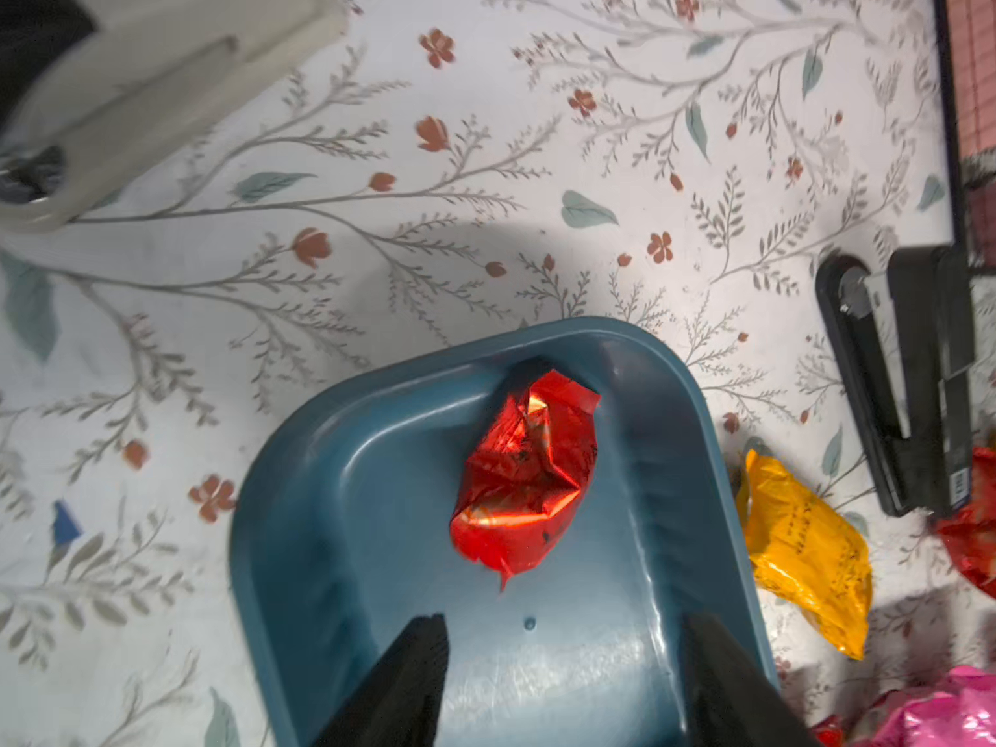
Input: Reading across the image the way English is read, which one comes earlier, the red sachet at (534,458) or the black stapler?
Output: the red sachet
Input: Pulling the black stapler toward the side edge of the photo it's closest to: right or left?
Output: right
Input: Suppose the orange-yellow foil sachet at (806,550) and a cup placed at the exact middle of the image trade positions. Which way does the orange-yellow foil sachet at (806,550) travel, left or right?
Output: left
Input: If the red sachet at (534,458) is handed over to where the orange-yellow foil sachet at (806,550) sits, which way does it travel in the image, left or right?
Output: right
